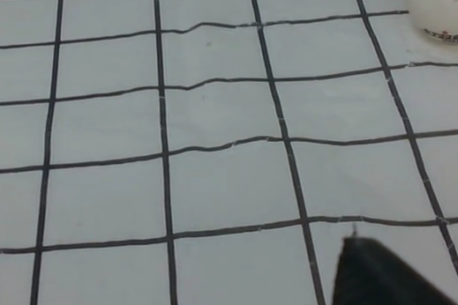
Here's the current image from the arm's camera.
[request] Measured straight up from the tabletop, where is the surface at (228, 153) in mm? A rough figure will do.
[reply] 0 millimetres.
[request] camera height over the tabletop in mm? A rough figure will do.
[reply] 230 millimetres.
